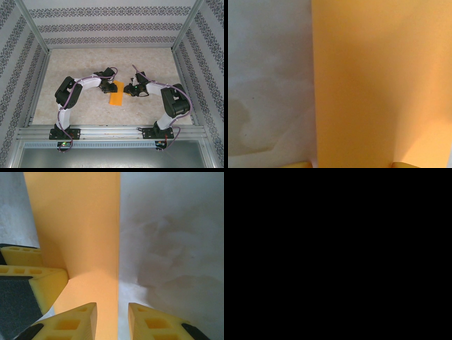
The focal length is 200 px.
Query: What distance is the sheet at column 393, row 50 from the camera at?
Result: 0.085 metres.
Query: Find the depth of the spot at column 326, row 163.
Result: 0.087 metres.
Query: What's the as-the-crow-flies distance from the sheet at column 393, row 50 to the spot at column 291, row 12?
Result: 0.043 metres.
Query: What's the z-distance of the spot at column 279, row 17 from the camera?
Result: 0.067 metres.
Query: I need the actual distance from the spot at column 326, row 163 to the spot at column 260, row 162, not the on-screen one.
Result: 0.027 metres.
Query: Determine whether the spot at column 400, row 82 is located at a distance greater than 0.2 metres from the camera. Reply YES or NO.
Result: NO.
Query: How far back from the spot at column 291, row 12 is the spot at column 384, row 81 along the optical axis?
Result: 0.020 metres.
